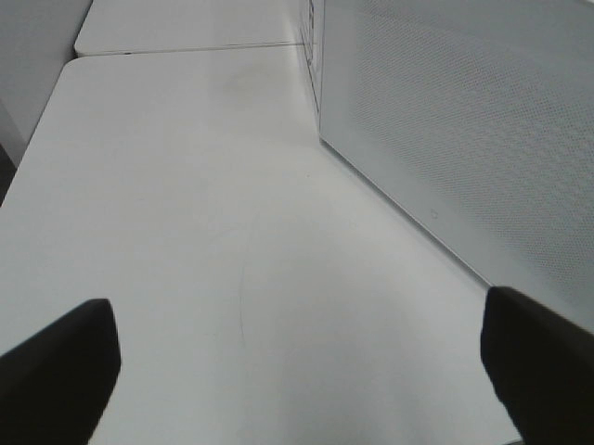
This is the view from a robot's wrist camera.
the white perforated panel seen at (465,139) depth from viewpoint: 36 cm
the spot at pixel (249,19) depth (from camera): 79 cm
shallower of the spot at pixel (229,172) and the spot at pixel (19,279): the spot at pixel (19,279)
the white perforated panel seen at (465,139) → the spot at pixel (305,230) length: 17 cm
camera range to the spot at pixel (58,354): 9 cm
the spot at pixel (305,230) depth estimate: 46 cm
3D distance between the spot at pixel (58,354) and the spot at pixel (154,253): 36 cm
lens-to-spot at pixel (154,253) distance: 44 cm
